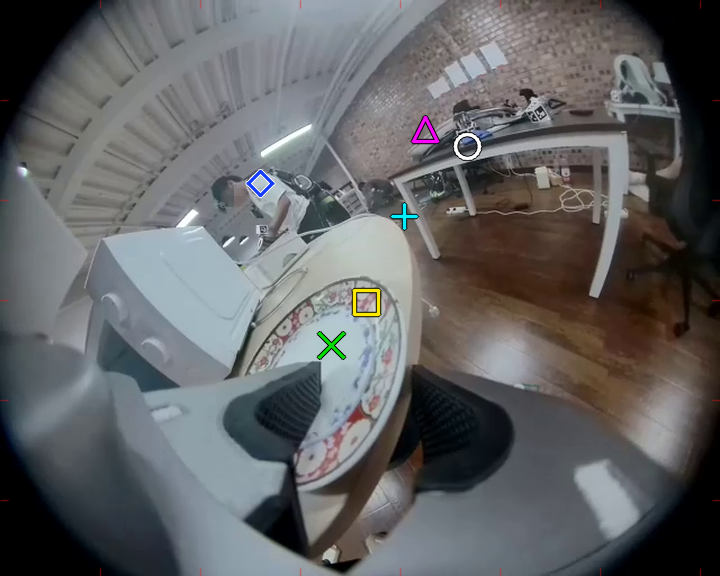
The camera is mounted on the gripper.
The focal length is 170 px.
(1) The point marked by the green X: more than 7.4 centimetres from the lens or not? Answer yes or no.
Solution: Yes.
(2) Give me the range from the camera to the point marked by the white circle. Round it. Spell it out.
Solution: Fifty centimetres.
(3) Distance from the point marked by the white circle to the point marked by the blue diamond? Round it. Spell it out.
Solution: One hundred twenty-two centimetres.
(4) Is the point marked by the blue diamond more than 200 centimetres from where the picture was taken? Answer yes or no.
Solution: No.
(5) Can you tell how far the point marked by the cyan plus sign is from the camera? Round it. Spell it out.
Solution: Two hundred forty-three centimetres.
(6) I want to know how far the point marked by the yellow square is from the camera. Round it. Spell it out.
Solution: Fifteen centimetres.
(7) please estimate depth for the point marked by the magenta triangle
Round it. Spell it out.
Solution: One hundred ninety-six centimetres.
